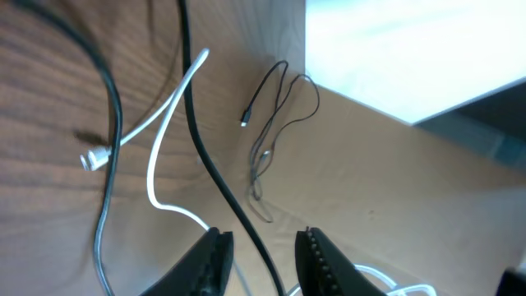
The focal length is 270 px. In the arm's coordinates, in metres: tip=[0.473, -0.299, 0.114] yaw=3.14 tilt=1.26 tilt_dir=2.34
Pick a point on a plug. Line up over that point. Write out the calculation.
Plug: pixel (95, 157)
Spot straight below the gripper: (4, 114)
Gap right in the image ≈ 0.002 m
Gap up in the image ≈ -0.059 m
Image right, in the arm's axes = (cos(yaw), sin(yaw)) = (cos(3.14), sin(3.14)) = (-1.000, 0.002)
Image up, in the arm's axes = (-sin(yaw), cos(yaw)) = (-0.002, -1.000)
Move = gap right * image right + gap up * image up = 0.002 * (-1.000, 0.002) + (-0.059) * (-0.002, -1.000) = (-0.002, 0.059) m
Goal = tip + move = (0.473, -0.299) + (-0.002, 0.059) = (0.471, -0.240) m
Length of the move = sqrt((-0.002)^2 + 0.059^2) = 0.059 m
Already lined up (within 0.02 m)? 0.059 >= 0.02, so no
